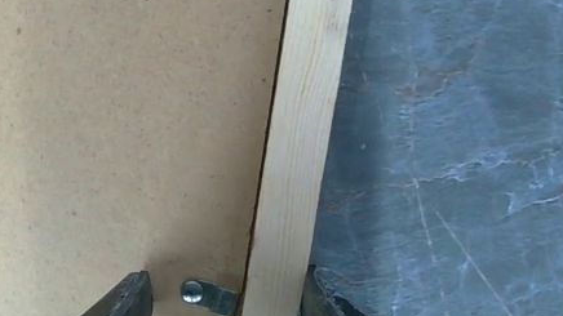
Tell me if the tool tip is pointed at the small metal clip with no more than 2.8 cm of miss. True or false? True.
